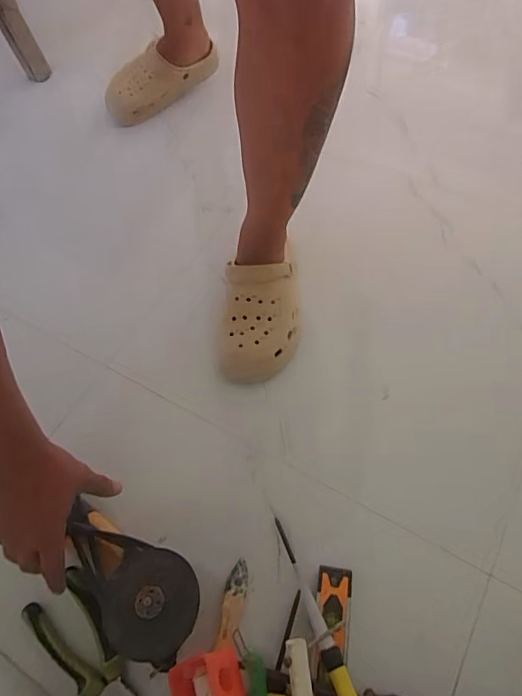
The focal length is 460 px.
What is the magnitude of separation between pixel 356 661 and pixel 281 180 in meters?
0.56

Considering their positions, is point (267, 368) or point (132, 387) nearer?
point (267, 368)

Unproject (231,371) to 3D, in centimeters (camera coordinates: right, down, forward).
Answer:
(-4.2, 3.4, 65.9)

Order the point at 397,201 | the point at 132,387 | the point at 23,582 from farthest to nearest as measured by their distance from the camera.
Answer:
the point at 397,201
the point at 132,387
the point at 23,582

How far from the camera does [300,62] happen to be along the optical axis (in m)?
0.41

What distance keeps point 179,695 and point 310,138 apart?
59.2 centimetres

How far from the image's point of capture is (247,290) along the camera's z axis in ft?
2.28

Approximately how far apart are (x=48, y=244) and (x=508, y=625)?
135.5 centimetres

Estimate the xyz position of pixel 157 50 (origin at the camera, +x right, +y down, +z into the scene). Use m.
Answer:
(-0.215, -0.619, 0.958)

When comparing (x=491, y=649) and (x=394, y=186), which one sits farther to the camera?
(x=394, y=186)

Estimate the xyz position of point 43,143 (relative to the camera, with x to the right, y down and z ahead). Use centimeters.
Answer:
(-65.0, -61.1, 137.9)

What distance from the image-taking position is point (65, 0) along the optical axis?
1.43m

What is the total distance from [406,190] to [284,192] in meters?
0.44

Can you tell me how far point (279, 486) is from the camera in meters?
0.61

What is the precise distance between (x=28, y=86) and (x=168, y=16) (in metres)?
0.65

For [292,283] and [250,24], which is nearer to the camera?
[250,24]

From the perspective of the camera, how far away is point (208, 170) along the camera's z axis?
927 millimetres

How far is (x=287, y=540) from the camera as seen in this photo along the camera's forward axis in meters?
0.57

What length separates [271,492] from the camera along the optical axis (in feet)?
1.99

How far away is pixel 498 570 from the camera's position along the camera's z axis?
54.3cm

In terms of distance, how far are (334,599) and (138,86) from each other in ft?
3.33

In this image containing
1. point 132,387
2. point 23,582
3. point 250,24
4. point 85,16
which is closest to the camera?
point 250,24

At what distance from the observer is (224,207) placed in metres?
0.89
